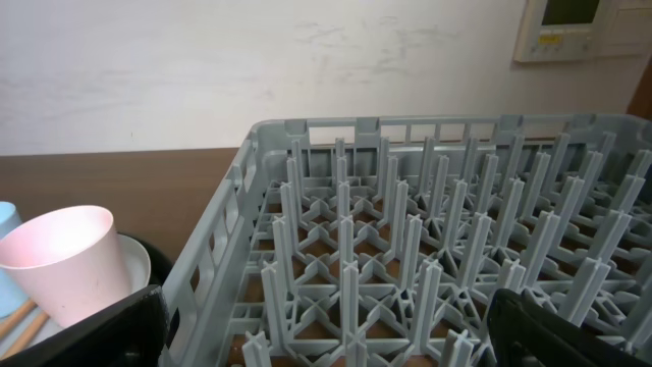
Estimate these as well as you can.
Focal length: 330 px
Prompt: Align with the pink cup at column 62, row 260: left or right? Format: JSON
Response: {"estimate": "left"}

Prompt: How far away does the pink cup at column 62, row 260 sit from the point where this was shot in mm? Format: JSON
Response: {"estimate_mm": 232}

